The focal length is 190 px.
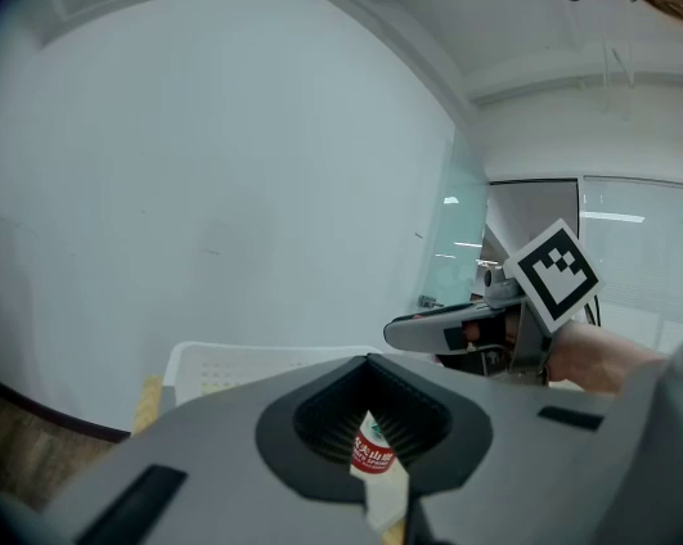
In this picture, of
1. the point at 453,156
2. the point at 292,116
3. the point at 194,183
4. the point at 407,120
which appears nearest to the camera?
the point at 194,183

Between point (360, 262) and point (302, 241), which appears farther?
point (360, 262)

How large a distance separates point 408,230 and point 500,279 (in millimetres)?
1049

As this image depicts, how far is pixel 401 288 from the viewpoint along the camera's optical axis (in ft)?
3.913

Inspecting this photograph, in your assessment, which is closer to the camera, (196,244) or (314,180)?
(196,244)

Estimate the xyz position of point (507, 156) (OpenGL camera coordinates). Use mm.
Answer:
(1681, 1193, -1364)

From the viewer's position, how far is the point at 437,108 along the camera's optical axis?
1.083m

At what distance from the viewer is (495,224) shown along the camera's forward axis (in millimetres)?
2282

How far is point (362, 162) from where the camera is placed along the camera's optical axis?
0.867m

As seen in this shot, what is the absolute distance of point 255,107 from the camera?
57.6 centimetres

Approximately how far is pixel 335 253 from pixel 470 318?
2.570ft

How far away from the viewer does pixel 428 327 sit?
0.499 feet

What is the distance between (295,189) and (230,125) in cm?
34.8

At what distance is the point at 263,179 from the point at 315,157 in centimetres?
24.5

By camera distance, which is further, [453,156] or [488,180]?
[488,180]

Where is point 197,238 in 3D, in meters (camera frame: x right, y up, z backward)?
(-0.500, 0.109, -0.597)

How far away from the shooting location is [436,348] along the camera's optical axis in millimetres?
148

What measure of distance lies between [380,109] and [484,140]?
167.4 centimetres

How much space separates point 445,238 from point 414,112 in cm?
88.3

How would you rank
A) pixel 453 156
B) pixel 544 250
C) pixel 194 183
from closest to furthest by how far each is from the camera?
pixel 544 250
pixel 194 183
pixel 453 156

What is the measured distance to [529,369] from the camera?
0.326 ft

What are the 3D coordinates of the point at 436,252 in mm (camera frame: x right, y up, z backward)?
(609, 124, -1147)

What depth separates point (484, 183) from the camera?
1433 mm
